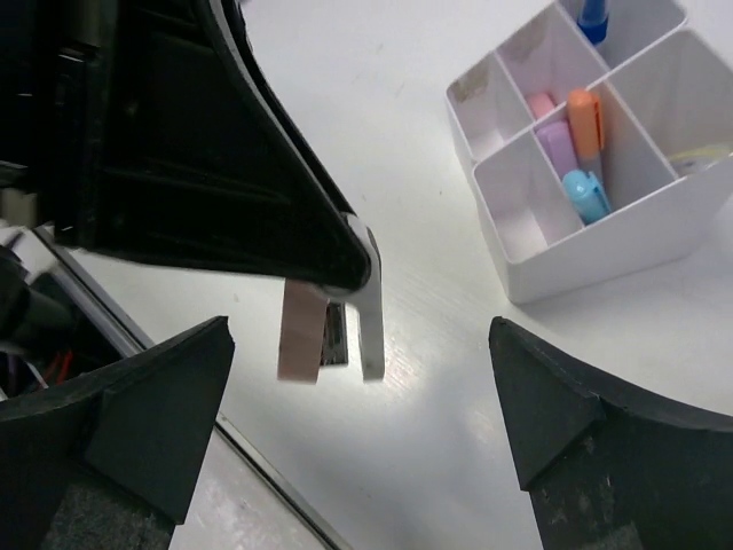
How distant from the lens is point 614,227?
277 mm

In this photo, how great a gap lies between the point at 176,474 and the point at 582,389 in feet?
0.316

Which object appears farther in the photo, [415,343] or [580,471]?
[415,343]

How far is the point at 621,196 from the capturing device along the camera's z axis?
1.042 feet

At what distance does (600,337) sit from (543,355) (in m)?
0.257

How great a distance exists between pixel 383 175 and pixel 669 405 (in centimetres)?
40.2

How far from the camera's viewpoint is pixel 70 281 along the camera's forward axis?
50.7 centimetres

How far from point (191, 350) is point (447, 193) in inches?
13.54

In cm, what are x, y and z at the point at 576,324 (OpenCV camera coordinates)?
(15.1, 4.0, 33.8)

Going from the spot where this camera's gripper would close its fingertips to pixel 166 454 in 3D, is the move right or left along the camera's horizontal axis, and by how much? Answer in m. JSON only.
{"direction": "left", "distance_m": 0.044}

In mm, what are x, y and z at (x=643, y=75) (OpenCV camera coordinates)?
(177, -131, 296)

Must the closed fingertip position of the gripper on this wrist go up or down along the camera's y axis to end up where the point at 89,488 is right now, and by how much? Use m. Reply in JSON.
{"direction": "down", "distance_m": 0.019}

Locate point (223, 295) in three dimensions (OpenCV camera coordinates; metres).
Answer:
(-0.151, 0.023, 0.443)

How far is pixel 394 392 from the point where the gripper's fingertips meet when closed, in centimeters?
21.8

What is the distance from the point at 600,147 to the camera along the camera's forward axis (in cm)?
30.9

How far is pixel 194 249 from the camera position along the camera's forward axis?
0.428 feet

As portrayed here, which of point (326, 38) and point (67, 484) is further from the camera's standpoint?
point (326, 38)

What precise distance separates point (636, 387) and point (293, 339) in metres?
0.118

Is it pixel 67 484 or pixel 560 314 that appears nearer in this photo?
pixel 67 484

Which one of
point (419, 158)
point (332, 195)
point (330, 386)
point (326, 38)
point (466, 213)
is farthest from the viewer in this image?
point (326, 38)

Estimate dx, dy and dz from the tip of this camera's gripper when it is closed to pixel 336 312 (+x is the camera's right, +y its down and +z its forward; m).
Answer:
(-0.010, -0.003, 0.025)

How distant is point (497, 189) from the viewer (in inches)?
14.55

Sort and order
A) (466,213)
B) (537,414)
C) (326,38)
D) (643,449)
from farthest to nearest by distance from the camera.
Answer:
(326,38) > (466,213) > (537,414) > (643,449)

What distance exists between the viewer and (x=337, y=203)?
5.67 inches

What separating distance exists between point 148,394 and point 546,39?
0.395m

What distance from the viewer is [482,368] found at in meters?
0.342

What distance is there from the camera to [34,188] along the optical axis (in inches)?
4.19
